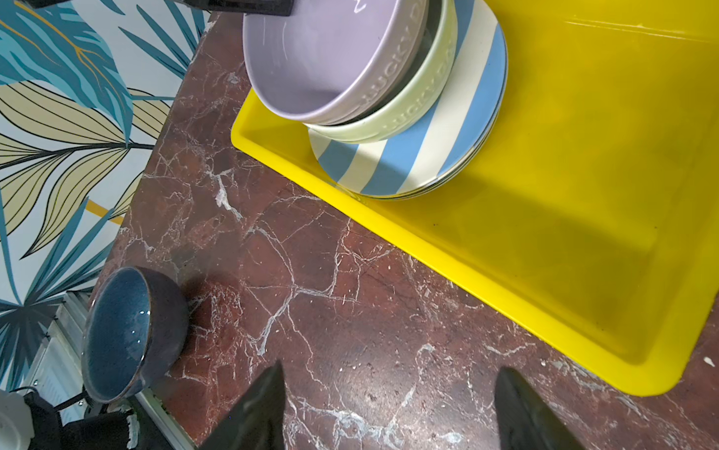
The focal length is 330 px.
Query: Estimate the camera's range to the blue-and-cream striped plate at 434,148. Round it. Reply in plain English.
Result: Roughly 27 centimetres.
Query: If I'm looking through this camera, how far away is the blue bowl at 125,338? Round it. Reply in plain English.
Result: Roughly 48 centimetres.
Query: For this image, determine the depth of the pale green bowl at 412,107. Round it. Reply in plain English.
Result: Its depth is about 23 centimetres.
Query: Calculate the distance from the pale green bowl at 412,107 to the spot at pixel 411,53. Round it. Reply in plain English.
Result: Roughly 4 centimetres.
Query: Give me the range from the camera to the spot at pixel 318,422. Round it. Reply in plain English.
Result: Estimated at 34 centimetres.
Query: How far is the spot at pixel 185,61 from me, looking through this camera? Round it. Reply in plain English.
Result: Looks like 66 centimetres.
